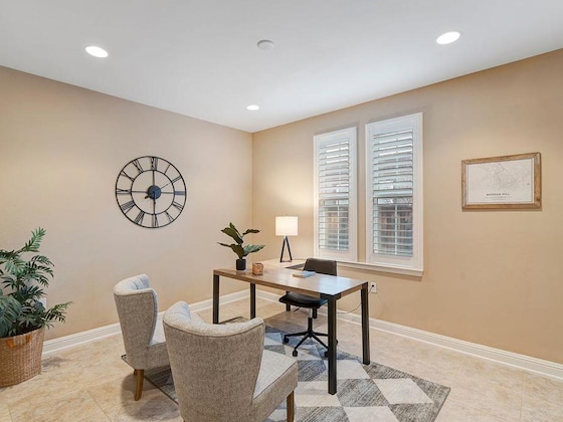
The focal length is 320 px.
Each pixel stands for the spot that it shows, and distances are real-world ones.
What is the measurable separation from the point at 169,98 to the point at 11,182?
1.78 m

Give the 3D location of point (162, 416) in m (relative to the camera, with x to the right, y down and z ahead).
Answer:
(-0.83, 1.44, 2.22)

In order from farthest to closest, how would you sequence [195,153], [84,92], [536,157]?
1. [195,153]
2. [84,92]
3. [536,157]

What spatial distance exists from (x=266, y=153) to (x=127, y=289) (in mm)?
3216

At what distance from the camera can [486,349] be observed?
2997 mm

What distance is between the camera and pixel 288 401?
2.16 metres

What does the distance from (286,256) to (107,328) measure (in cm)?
240

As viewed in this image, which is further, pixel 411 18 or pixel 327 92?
pixel 327 92

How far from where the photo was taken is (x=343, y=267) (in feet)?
13.2

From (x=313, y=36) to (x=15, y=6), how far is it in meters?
2.06

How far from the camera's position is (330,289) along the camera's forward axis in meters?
2.64

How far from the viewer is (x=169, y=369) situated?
9.27 feet

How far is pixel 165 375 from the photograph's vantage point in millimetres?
2729

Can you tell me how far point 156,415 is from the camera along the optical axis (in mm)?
2235

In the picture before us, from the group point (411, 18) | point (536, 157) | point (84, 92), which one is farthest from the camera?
point (84, 92)

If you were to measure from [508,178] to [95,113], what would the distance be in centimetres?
423

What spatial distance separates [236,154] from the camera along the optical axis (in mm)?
5043

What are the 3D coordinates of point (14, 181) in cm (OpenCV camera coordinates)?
(-251, -28, 299)

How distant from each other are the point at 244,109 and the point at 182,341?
3151 millimetres

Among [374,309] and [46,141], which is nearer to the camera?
[46,141]

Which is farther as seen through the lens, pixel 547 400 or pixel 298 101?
pixel 298 101

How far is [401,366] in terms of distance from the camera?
2.88m

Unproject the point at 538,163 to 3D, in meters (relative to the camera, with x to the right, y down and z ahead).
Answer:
(2.22, -0.41, 2.75)
